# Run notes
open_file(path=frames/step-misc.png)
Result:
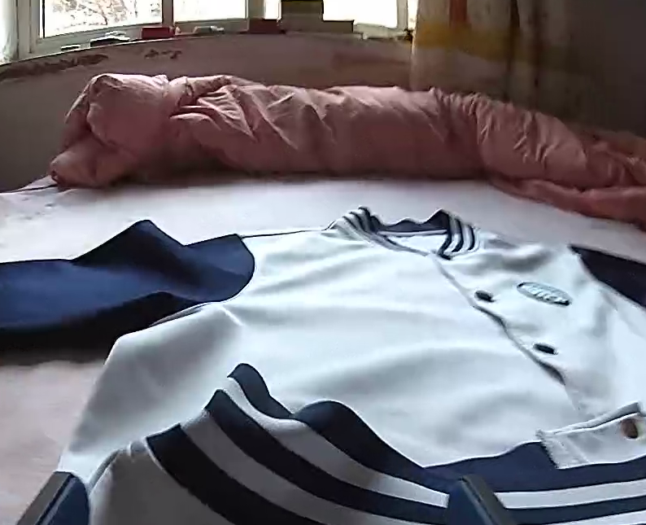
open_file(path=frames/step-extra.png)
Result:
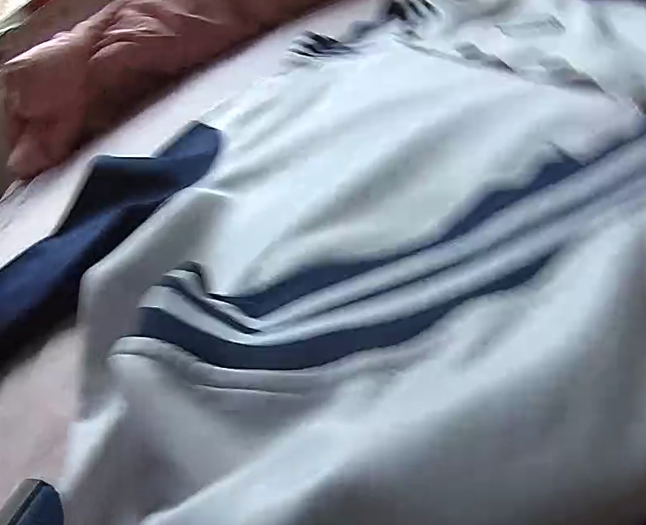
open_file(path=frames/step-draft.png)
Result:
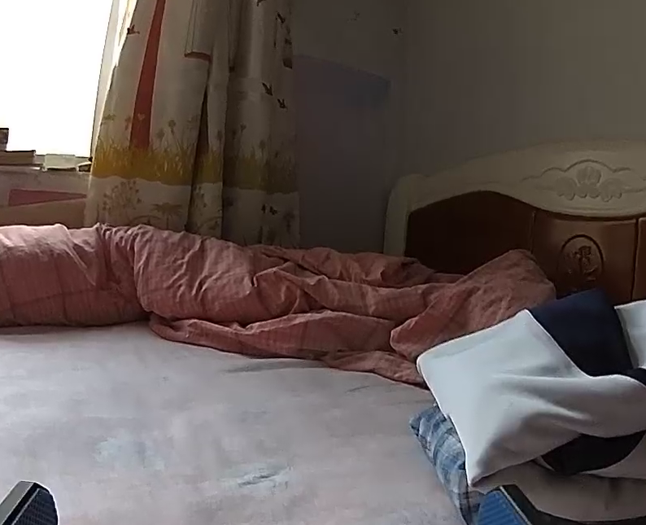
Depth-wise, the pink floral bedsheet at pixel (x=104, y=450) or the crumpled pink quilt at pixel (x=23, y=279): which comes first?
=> the pink floral bedsheet
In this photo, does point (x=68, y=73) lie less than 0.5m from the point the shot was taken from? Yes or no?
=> no
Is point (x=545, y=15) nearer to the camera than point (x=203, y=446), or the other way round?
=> point (x=203, y=446)
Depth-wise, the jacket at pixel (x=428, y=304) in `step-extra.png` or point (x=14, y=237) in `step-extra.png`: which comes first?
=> the jacket at pixel (x=428, y=304) in `step-extra.png`
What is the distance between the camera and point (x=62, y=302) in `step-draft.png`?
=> ~0.884m
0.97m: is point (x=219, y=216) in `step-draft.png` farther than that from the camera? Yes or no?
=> yes
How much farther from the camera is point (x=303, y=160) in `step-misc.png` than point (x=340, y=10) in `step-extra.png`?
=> 0.256m
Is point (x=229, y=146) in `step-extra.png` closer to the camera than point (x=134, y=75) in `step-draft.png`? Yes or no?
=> yes
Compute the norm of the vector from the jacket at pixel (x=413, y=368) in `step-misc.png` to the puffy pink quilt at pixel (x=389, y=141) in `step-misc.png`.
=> ~0.845m
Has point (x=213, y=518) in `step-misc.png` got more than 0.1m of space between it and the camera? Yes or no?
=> yes
